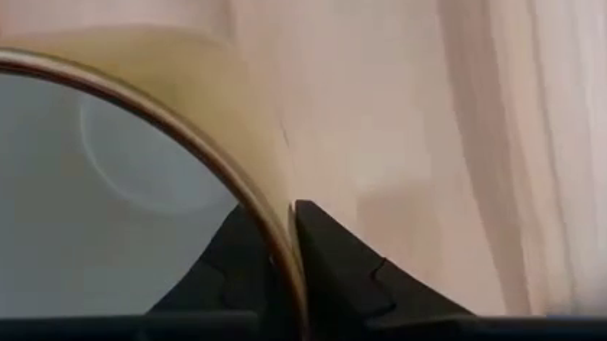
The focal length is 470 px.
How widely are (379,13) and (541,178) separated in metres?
0.137

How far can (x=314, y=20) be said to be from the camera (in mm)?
260

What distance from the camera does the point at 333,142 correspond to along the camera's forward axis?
276 millimetres

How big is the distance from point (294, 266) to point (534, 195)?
25.2cm

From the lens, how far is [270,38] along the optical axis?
0.259 m

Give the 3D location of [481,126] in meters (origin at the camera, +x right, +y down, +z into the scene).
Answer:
(0.102, -0.026, 0.284)

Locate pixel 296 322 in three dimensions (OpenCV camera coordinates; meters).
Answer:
(-0.001, 0.026, 0.084)

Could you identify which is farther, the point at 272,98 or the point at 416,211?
the point at 416,211

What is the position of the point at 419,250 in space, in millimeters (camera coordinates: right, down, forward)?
(69, 48, 297)

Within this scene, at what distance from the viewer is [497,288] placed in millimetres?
309

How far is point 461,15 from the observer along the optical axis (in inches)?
10.57

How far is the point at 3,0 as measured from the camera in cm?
23.7

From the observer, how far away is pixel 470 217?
0.296m

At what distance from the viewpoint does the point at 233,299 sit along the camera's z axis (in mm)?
63

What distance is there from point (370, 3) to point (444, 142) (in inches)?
3.55

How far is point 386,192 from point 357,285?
22.0cm

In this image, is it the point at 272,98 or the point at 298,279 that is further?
the point at 272,98

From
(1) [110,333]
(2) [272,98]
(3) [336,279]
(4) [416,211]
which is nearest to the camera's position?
(1) [110,333]

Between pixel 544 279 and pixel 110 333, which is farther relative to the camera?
pixel 544 279

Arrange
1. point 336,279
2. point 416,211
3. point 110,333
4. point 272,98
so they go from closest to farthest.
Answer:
point 110,333, point 336,279, point 272,98, point 416,211

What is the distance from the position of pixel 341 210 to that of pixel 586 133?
0.484 feet

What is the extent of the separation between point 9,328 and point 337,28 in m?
0.249

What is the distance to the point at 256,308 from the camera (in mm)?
62
